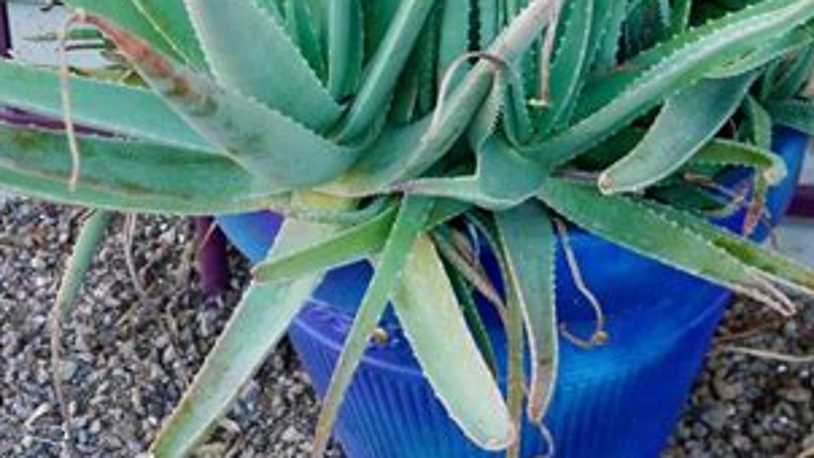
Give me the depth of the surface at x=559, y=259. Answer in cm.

181

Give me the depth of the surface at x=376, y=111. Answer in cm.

178

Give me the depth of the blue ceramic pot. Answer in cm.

195

